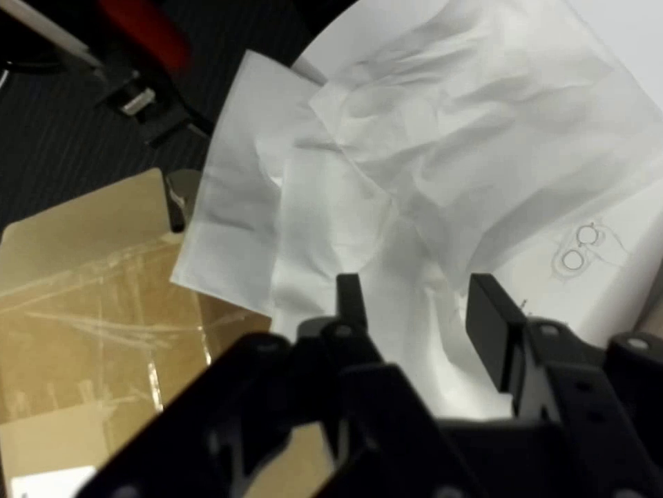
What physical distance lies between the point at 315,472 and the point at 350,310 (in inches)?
3.77

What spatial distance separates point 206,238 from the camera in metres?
0.19

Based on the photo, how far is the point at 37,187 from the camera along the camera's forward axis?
1093mm

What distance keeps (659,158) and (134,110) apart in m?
0.21

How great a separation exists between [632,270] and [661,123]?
0.197 ft

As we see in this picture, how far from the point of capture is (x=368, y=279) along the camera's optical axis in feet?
0.66

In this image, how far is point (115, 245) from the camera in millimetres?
210

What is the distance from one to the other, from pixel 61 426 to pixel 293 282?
0.12 metres

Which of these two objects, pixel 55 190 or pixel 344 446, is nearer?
pixel 344 446

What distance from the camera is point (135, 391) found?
0.20 m

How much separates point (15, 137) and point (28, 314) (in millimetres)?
1088

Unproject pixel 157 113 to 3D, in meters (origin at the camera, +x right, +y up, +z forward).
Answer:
(-0.069, 0.054, 0.200)

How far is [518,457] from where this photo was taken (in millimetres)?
88

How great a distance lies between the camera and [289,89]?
0.729ft

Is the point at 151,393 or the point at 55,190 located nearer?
the point at 151,393

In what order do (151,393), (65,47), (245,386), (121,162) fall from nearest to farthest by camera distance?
(245,386)
(65,47)
(151,393)
(121,162)

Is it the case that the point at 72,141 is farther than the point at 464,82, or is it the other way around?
the point at 72,141

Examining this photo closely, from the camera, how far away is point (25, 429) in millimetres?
220

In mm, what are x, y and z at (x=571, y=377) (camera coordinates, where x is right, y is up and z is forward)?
(47, -25, 100)

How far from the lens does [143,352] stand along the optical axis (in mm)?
201

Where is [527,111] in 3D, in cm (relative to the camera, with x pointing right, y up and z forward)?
(8.1, 5.7, 21.2)

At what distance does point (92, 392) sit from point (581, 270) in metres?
0.21

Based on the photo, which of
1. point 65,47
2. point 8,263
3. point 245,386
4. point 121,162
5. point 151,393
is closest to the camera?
point 245,386
